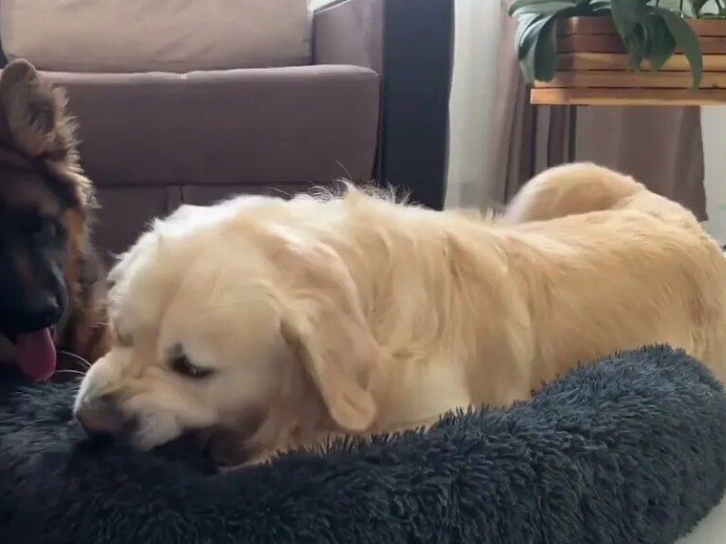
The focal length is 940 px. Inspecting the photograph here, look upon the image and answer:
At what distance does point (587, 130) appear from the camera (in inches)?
165

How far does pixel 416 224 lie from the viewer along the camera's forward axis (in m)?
1.51

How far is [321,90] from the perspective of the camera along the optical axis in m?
2.46

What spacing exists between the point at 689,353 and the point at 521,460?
0.65m

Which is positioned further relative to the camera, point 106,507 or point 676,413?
point 676,413

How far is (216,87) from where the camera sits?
2439mm

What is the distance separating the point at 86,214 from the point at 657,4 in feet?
6.70

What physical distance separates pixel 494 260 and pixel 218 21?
2107 millimetres

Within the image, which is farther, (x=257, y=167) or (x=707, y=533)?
(x=257, y=167)

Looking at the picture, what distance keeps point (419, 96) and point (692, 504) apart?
143cm

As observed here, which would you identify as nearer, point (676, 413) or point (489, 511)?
point (489, 511)

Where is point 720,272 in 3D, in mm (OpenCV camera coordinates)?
(673, 1, 1858)

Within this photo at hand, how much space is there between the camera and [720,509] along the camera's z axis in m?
1.45

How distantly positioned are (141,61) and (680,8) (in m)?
1.78

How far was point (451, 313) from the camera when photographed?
4.77 feet

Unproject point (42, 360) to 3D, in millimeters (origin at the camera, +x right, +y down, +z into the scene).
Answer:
(-514, 143, 1459)

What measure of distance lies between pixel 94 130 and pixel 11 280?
3.67 feet

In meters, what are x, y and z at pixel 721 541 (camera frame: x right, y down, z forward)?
(0.50, 0.38, 1.35)

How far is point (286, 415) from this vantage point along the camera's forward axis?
1295mm

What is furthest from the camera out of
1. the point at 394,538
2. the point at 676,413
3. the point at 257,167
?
the point at 257,167

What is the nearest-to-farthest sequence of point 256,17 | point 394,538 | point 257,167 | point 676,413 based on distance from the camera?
point 394,538
point 676,413
point 257,167
point 256,17

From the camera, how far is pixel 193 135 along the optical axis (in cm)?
243

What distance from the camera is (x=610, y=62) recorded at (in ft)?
9.61
